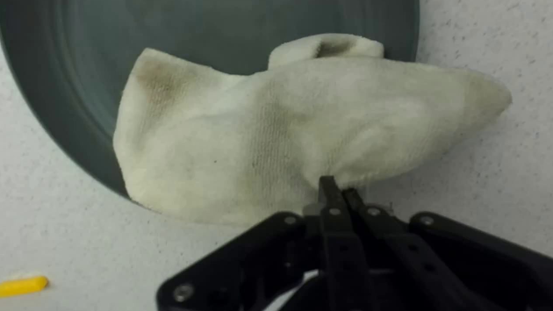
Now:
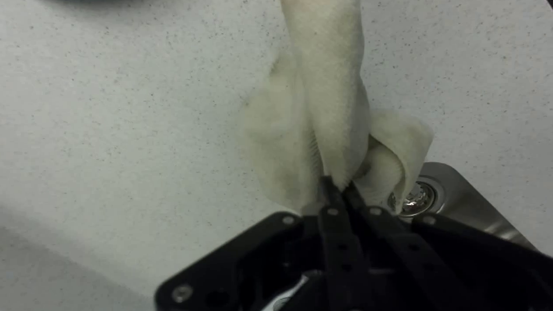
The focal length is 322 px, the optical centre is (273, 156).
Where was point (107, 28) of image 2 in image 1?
hidden
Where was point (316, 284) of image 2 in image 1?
on the gripper
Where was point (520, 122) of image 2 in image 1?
out of view
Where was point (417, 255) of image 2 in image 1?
on the gripper
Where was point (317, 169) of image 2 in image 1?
moved
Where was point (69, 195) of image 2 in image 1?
out of view
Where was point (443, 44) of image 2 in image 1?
out of view
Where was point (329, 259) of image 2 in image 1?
on the gripper
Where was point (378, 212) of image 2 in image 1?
on the gripper
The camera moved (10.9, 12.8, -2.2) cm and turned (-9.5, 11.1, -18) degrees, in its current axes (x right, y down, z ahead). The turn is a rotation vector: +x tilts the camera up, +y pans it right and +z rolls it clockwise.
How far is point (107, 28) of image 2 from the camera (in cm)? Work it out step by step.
Match in image 1: hidden, so can't triangulate
Estimated depth ~ 30.9 cm
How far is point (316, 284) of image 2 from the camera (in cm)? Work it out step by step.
Match in image 1: it moves with the camera, so can't triangulate
Estimated depth ~ 9.1 cm
